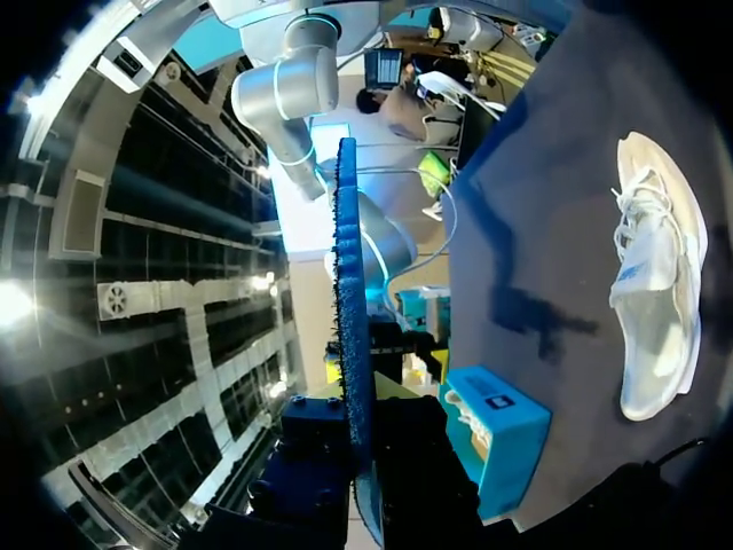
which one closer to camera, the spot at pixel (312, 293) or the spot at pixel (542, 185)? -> spot at pixel (542, 185)
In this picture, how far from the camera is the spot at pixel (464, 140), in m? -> 0.866
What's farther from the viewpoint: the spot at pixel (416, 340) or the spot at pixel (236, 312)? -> spot at pixel (236, 312)
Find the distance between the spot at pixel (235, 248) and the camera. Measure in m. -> 5.077
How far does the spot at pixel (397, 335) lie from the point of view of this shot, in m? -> 0.300
